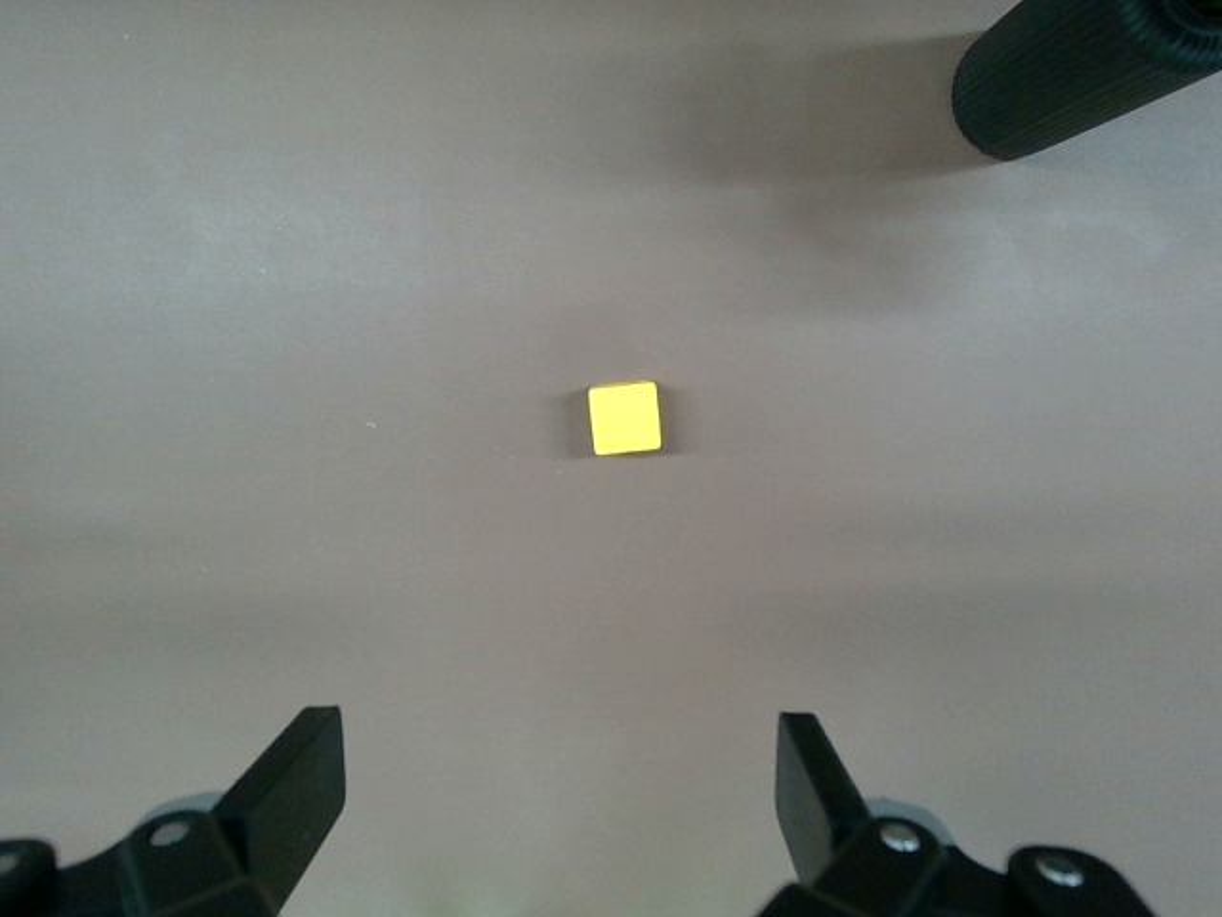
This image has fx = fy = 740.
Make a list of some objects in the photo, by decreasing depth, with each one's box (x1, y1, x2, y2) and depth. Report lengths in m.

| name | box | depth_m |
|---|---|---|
| yellow cube | [588, 380, 663, 457] | 0.541 |
| dark green ribbed cylinder | [953, 0, 1222, 160] | 0.431 |

